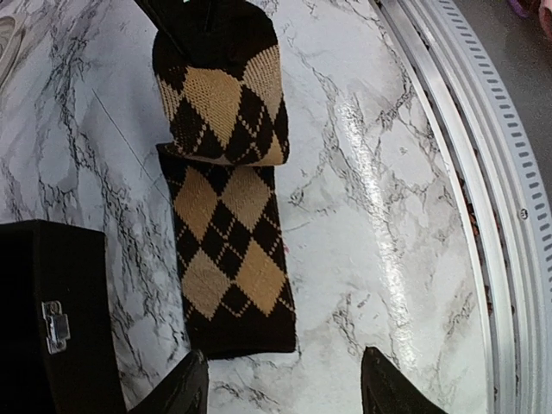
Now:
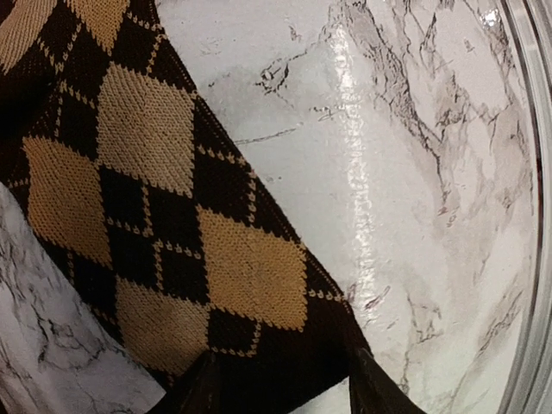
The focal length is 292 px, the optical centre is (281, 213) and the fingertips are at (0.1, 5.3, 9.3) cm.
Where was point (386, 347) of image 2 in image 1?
[375, 330]
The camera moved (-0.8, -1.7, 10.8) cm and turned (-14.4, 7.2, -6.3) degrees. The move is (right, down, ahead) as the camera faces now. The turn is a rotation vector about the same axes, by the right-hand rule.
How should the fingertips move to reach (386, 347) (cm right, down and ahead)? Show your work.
In image 1: (375, 330)
Lens distortion: significant, but it mostly cancels in the depth
With the camera's turn undone = (375, 330) rotated by (14.4, -7.2, 6.3) degrees = (323, 256)
Disparity in y = 256 - 347 = -91 px
Pixels from centre = 256 - 213 = 43 px
Depth = (focal length · move down - pixels from centre · move ahead) / disparity = (292 · (-1.7) - 43 · 10.8) / (-91) = (-496.4 - 464.4) / (-91) = -960.8 / (-91) = 10.6 cm
Right of the camera ≈ 4.3 cm
Down from the camera ≈ 5.6 cm
Offset = (right, down, depth) - fingertips = (4.3, 5.6, 10.6) - (0.1, 5.3, 9.3) = (4.2, 0.3, 1.3) cm
Between the fingers? maybe
